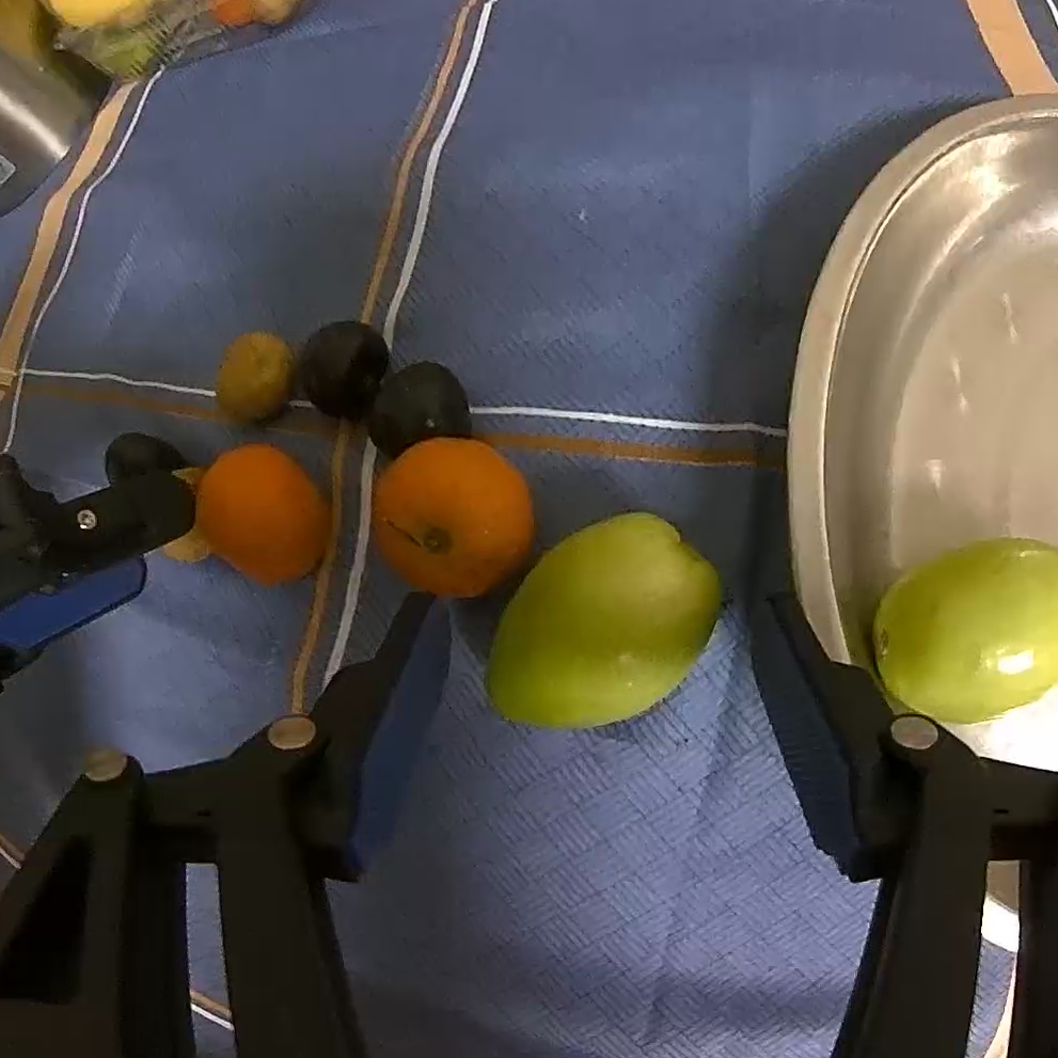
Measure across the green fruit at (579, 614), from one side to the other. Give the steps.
Physical size ≈ 3.7 cm
Opposite edges: (528, 574), (675, 689)
Size in the image = √((675 - 528)² + (689 - 574)²) = 187 px
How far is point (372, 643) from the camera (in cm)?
15.4
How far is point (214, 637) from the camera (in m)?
0.16
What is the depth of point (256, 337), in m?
0.17
